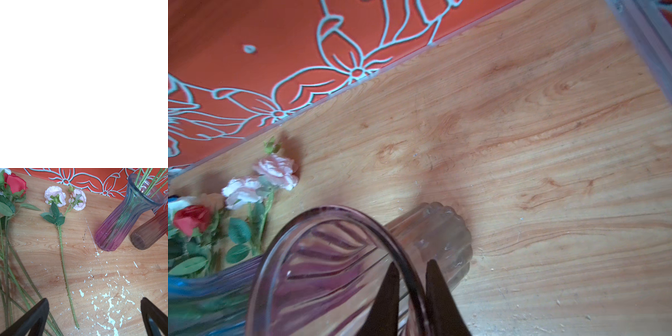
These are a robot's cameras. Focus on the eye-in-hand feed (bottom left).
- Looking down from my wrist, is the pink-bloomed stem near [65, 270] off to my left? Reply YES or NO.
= YES
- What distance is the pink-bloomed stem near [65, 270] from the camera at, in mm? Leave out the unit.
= 284
